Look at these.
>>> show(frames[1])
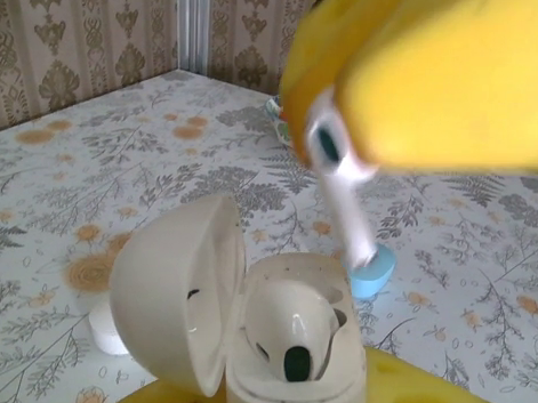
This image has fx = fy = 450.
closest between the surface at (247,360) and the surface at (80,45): surface at (247,360)
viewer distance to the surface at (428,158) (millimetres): 62
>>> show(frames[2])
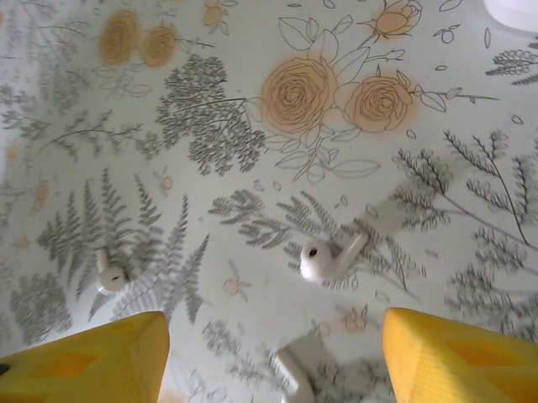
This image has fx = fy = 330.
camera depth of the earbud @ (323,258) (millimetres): 139
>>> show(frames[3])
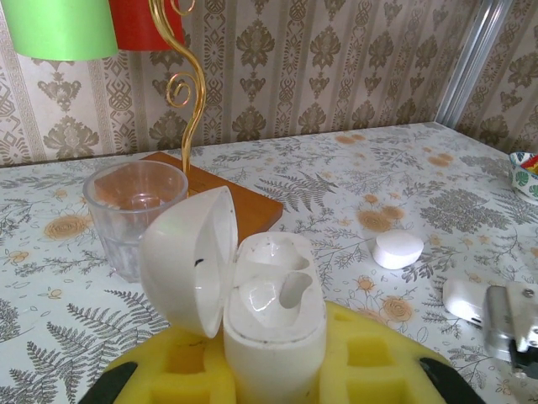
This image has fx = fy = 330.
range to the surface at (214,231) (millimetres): 70
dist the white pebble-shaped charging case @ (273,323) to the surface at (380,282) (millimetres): 309
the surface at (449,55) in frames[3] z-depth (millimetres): 761
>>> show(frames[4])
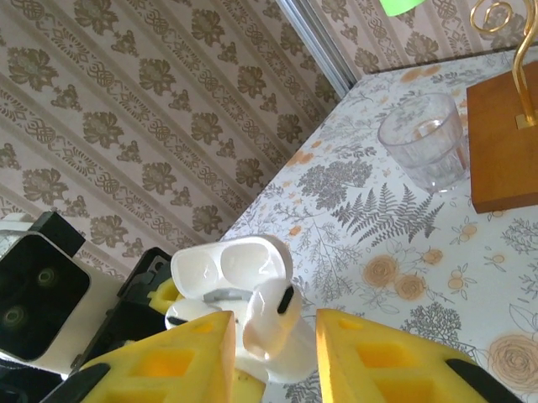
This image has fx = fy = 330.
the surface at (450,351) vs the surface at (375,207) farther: surface at (375,207)
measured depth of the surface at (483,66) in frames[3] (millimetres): 771
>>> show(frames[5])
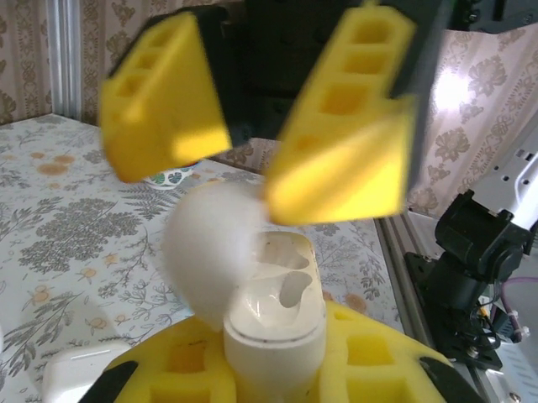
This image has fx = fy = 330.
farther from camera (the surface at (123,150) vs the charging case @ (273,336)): surface at (123,150)
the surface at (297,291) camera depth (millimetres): 70
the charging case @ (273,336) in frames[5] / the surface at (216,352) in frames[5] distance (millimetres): 16
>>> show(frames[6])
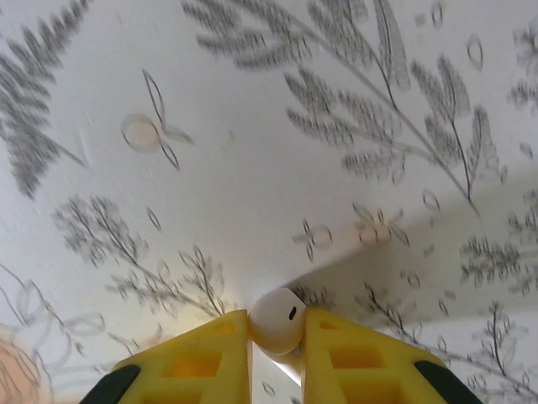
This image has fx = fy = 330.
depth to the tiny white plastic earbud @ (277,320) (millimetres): 86
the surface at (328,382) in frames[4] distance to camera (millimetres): 78
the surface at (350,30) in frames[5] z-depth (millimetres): 88
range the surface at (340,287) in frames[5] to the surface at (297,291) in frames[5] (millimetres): 373
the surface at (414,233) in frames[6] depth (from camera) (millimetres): 89
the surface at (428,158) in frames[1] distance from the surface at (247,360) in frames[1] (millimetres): 38
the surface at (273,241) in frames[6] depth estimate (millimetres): 88
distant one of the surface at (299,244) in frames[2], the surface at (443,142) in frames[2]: surface at (299,244) in frames[2]
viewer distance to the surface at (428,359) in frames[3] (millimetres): 61
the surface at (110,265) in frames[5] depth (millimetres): 356
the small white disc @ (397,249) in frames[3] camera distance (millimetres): 351
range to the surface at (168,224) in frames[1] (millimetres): 70
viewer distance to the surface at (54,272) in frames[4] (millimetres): 140
